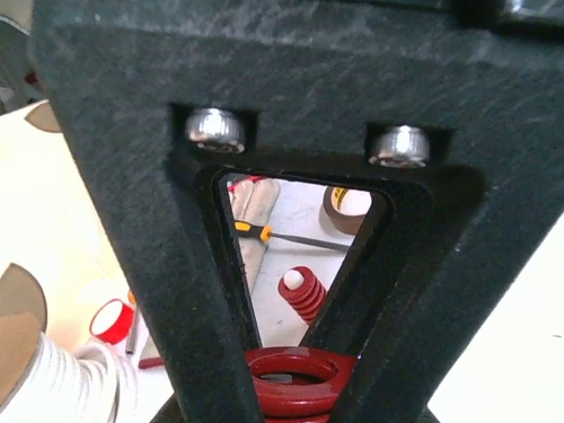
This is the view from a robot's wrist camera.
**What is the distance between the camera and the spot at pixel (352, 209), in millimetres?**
Approx. 453 millimetres.

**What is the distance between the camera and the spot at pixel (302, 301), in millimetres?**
Approx. 327 millimetres.

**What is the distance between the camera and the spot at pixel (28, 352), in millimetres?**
Approx. 362 millimetres.

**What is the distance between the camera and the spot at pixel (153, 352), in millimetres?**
Approx. 433 millimetres.

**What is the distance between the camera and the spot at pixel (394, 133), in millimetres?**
Approx. 44 millimetres.

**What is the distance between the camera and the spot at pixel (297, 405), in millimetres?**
Approx. 77 millimetres.

